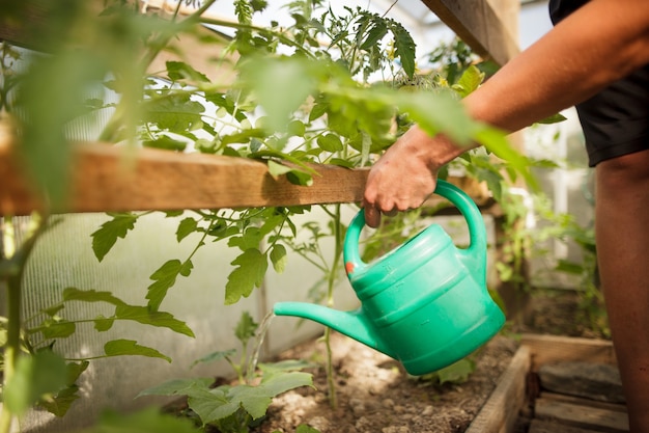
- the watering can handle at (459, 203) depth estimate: 40.6 inches.
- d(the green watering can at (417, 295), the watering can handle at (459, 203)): 7.3 inches.
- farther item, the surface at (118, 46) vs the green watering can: The green watering can.
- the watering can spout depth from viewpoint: 38.5 inches.
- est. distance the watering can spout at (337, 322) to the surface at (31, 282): 21.6 inches.
